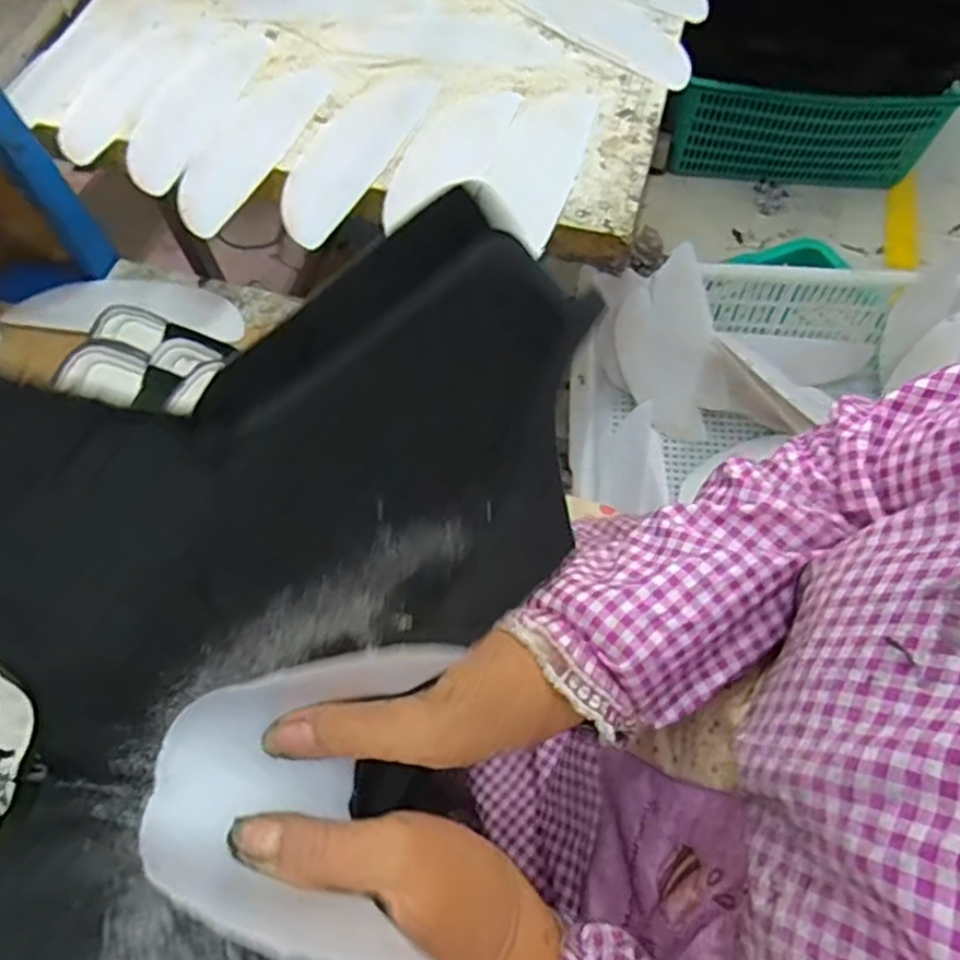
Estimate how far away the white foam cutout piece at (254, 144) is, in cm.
57.1
